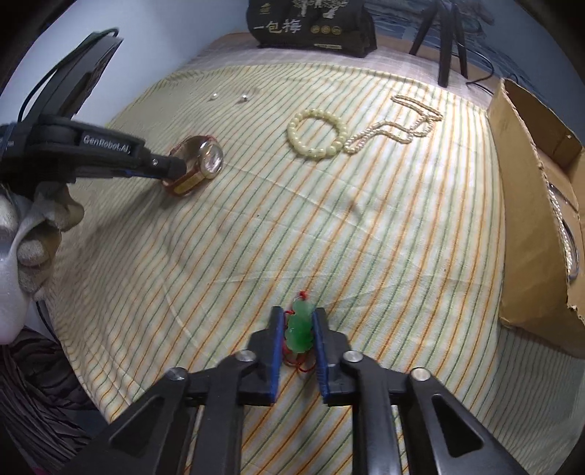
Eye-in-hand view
Question: Which of point (177,251) and point (398,99) is at the front, depth-wise? Tell me briefly.
Answer: Of point (177,251) and point (398,99), the one in front from the camera's view is point (177,251).

Question: Is point (167,87) further away from the camera than point (210,240)?
Answer: yes

Question: camera to point (376,285) distance pls
Tell me briefly.
Answer: The camera is separated from point (376,285) by 4.7 inches.

